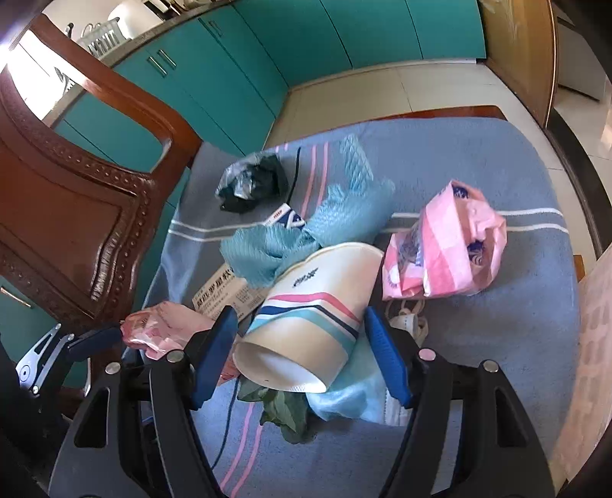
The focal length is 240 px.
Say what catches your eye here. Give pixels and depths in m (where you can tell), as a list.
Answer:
- wooden chair [76, 199]
- crumpled dark wrapper [248, 184]: 0.218 m
- pink striped bag [443, 249]: 0.095 m
- blue mesh cloth [347, 214]
- paper cup [309, 306]: 0.104 m

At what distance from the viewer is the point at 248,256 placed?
17.3 centimetres

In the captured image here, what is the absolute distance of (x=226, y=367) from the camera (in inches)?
6.11

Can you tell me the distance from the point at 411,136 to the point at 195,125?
72.9cm

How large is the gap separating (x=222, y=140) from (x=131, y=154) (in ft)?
1.269

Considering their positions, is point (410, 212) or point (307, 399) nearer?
point (307, 399)

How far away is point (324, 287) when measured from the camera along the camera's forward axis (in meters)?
0.113

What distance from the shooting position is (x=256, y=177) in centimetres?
21.3

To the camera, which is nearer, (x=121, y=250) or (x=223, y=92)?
(x=121, y=250)

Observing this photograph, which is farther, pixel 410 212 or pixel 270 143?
pixel 270 143

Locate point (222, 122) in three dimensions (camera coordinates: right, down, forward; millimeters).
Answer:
(-308, -478, 769)

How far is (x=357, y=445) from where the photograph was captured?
110mm

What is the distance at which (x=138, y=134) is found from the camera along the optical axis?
0.464 metres

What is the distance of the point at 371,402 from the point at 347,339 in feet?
0.109

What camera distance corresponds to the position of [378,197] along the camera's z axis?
0.443ft

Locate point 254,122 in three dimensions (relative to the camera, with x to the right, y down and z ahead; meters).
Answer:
(-0.219, -0.573, 0.952)

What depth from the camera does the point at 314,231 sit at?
0.534 ft

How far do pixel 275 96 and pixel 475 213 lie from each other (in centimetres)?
132.3
